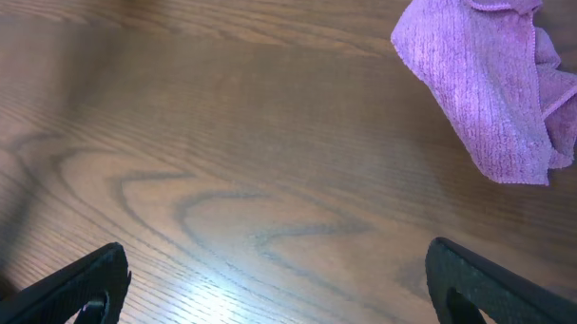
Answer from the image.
How far should the hand move laterally to line up with the purple cloth near <470, 44>? Reply in plain English. The left/right displacement of the purple cloth near <470, 44> relative to the tool tip is 6.4 inches to the right.
how much up/down does the arm need to go, in the gripper frame, to face the purple cloth near <470, 44> straight on
Reply in plain English. Measured in the wrist cam image, the purple cloth near <470, 44>'s vertical distance from the end effector's aim line is 1.9 inches up.
How far past the fingertips, in the pointing direction, is the purple cloth near <470, 44>? Reply in plain English. The purple cloth near <470, 44> lies ahead of the gripper tips, along the gripper axis, by 7.6 inches.
